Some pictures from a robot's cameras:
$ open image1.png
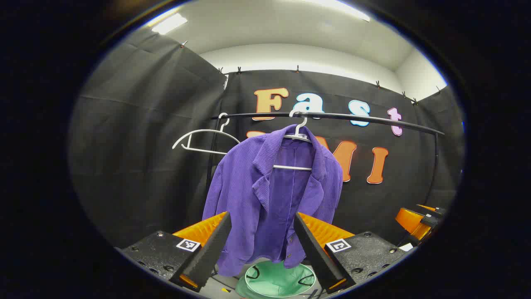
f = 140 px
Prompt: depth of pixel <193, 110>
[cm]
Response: 83.3 cm.

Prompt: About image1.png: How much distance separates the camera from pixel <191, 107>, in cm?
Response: 80.5 cm.

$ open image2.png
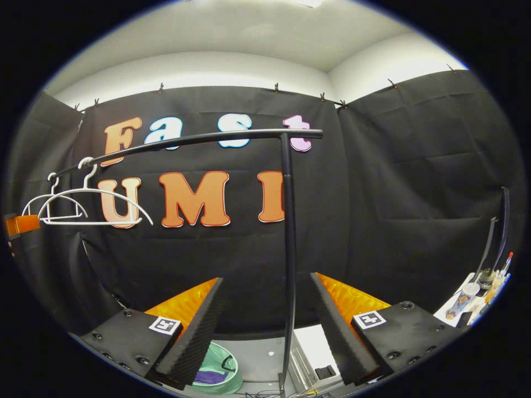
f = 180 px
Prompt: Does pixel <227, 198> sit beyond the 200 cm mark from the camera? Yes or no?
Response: No.

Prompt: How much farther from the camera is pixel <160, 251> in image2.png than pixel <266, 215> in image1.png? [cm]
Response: 44.9 cm.

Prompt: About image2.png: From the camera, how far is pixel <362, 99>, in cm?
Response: 95.5 cm.

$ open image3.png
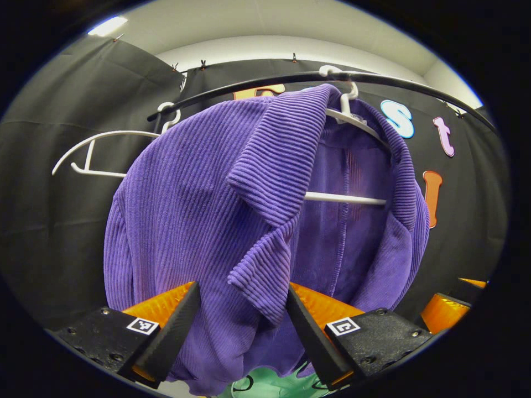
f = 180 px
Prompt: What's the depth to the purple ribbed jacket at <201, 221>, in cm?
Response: 11.2 cm.

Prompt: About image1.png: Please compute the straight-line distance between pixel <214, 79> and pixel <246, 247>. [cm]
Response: 137.1 cm.

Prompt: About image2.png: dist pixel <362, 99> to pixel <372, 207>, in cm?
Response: 89.6 cm.

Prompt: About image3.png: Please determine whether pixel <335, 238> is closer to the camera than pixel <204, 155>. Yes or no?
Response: No.

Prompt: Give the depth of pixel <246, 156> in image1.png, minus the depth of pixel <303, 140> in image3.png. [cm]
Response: 23.2 cm.

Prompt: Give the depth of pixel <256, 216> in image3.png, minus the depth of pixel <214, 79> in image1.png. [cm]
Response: -88.1 cm.

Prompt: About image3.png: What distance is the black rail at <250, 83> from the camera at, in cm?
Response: 21.4 cm.

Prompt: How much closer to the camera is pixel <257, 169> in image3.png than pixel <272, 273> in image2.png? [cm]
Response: 85.2 cm.

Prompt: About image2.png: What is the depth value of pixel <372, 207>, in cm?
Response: 94.1 cm.

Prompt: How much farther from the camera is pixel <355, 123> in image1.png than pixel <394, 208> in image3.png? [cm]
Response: 62.4 cm.

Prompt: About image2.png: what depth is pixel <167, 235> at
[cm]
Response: 82.1 cm.

